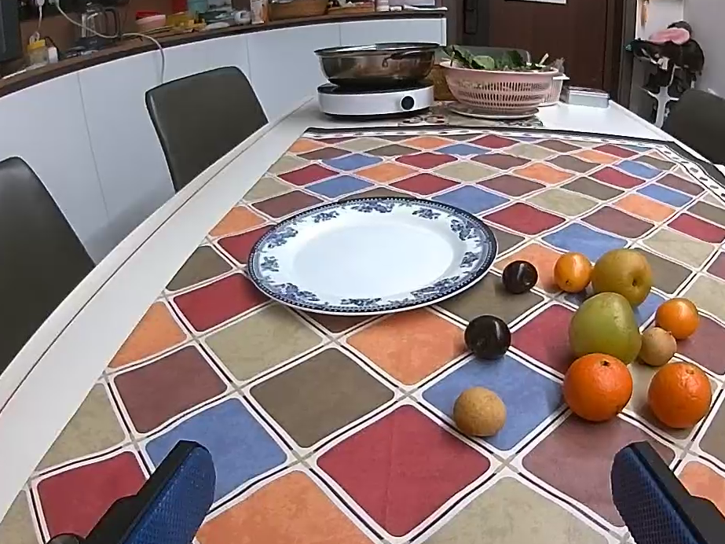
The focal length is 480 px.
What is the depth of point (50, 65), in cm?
77.5
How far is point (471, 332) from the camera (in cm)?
30.8
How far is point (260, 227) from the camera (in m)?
0.50
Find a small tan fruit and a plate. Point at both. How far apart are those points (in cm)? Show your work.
Small tan fruit: at (477, 411), depth: about 25.0 cm
Plate: at (377, 255), depth: about 43.0 cm
Gap in the image plane: about 12.2 cm
Depth gap = 43.0 - 25.0 = 18.0 cm
Straight-line distance = sqrt(gap in the image plane^2 + depth gap^2) = sqrt(12.2^2 + 18.0^2) = 21.7 cm
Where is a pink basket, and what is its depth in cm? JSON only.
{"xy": [481, 88], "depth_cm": 85.8}
